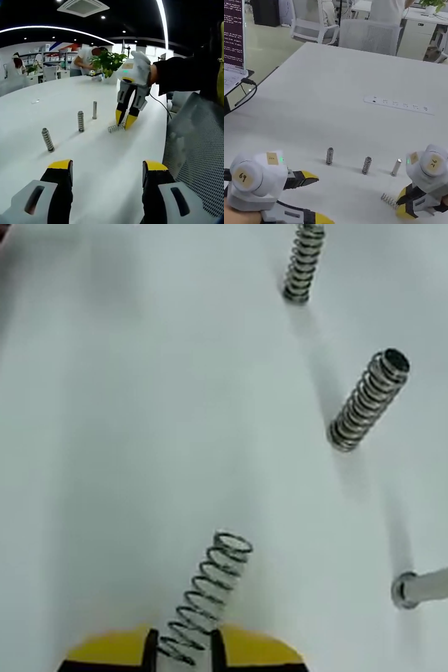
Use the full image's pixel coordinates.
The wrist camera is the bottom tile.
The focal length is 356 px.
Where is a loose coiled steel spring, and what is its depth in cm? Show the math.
Position in the image: (208, 590)
Edge pixels: (188, 589), (226, 607)
Size in pixels = √((226 - 188)² + (607 - 589)²) = 42 px
Actual size ≈ 1.7 cm
Depth = focal length × actual size / size in pixels = 356 × 1.7 / 42 = 14.4 cm
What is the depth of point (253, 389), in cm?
16.8
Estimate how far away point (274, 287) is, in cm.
19.9
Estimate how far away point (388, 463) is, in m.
0.151
